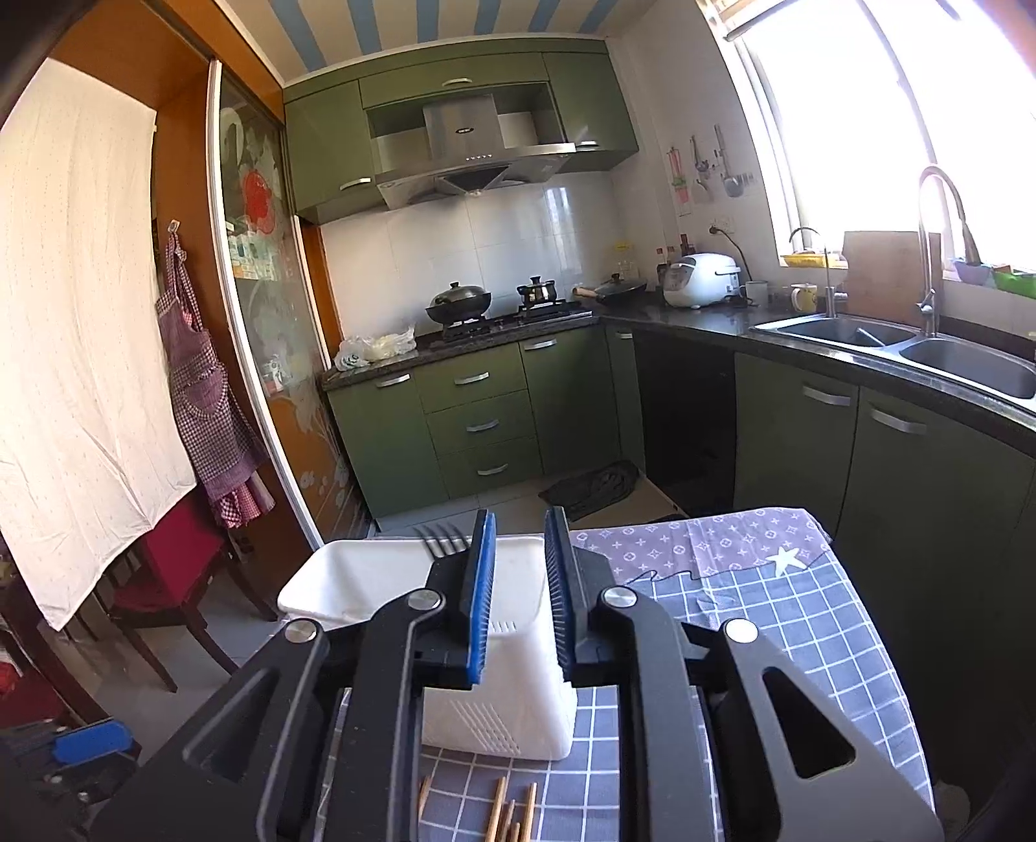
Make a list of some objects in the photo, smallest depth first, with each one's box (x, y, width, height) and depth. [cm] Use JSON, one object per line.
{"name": "white plastic basket", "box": [278, 536, 298, 224], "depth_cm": 15.8}
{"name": "checkered apron", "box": [156, 233, 112, 273], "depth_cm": 100.3}
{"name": "white rice cooker", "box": [662, 253, 77, 55], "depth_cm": 132.9}
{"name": "stainless steel range hood", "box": [376, 95, 200, 114], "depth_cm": 159.3}
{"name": "small cooking pot", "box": [426, 282, 65, 44], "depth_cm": 174.6}
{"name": "small cooking pot", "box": [517, 276, 40, 32], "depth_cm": 187.8}

